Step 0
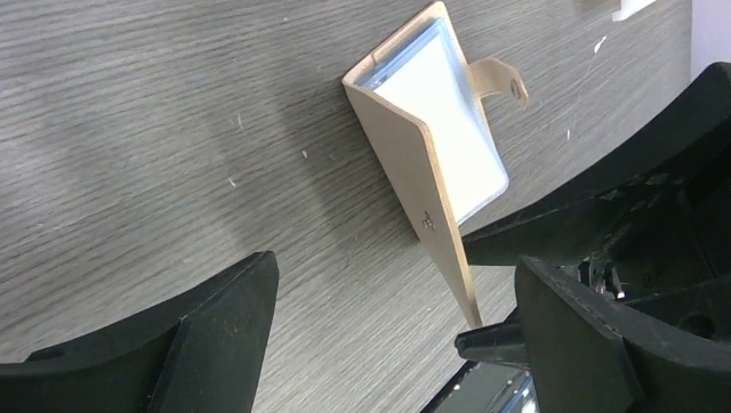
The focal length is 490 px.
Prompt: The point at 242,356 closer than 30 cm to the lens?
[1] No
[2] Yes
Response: [2] Yes

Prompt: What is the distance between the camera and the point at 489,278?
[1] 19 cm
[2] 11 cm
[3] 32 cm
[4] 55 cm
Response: [3] 32 cm

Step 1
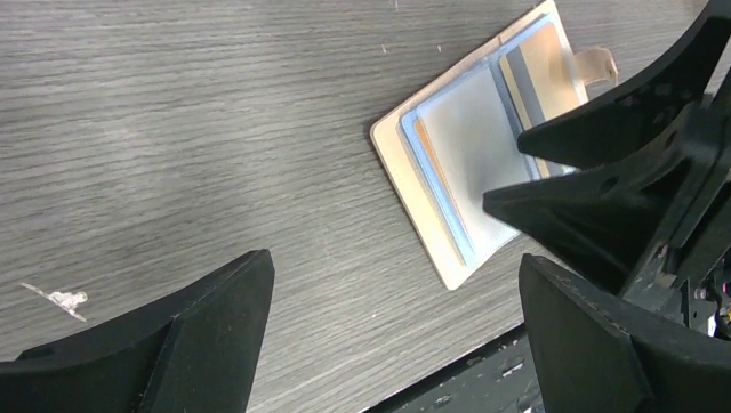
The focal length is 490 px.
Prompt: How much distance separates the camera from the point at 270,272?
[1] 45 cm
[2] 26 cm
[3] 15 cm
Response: [3] 15 cm

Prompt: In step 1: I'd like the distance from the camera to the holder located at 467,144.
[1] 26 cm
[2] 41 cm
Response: [1] 26 cm

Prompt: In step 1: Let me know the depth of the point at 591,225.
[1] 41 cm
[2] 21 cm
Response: [2] 21 cm

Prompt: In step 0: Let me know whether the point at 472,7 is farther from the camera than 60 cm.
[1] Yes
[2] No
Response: [2] No

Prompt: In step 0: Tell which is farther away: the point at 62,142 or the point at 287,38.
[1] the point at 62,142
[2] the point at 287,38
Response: [2] the point at 287,38

